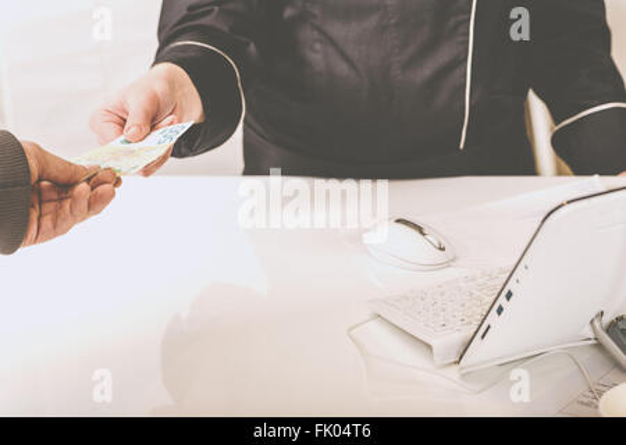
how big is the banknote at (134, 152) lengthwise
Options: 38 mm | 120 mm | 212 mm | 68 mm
120 mm
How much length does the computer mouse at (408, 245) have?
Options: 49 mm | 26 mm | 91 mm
91 mm
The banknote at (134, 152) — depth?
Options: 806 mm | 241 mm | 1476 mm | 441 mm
806 mm
